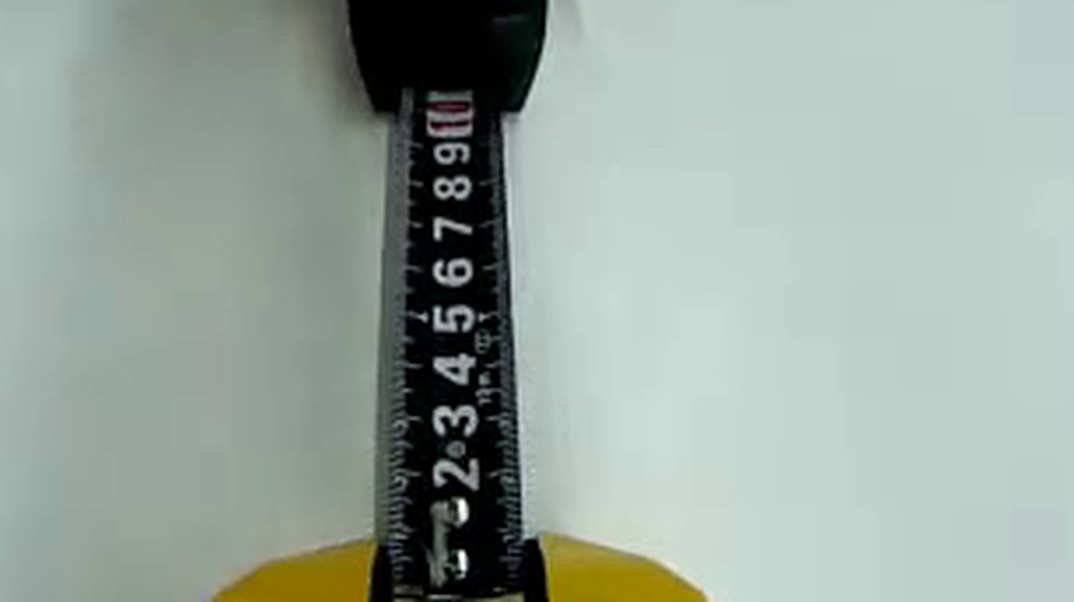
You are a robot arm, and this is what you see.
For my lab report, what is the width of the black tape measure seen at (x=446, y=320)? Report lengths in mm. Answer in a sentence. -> Edge to edge, the black tape measure seen at (x=446, y=320) spans 23 mm.
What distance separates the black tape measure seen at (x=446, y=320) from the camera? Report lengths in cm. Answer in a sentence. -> The distance between the lens and the black tape measure seen at (x=446, y=320) is 13.6 cm.
